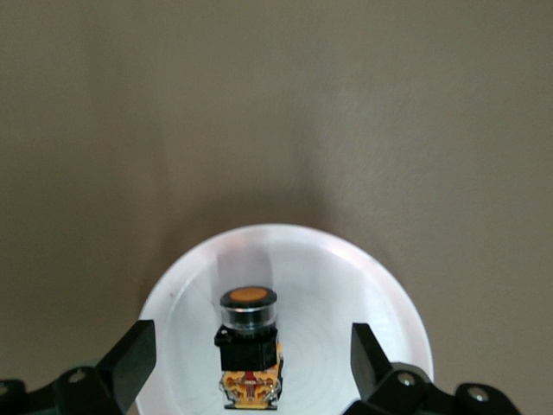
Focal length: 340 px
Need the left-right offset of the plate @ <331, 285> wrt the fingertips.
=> It's 4.4 cm right.
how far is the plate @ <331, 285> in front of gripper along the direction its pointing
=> Around 4.3 cm forward.
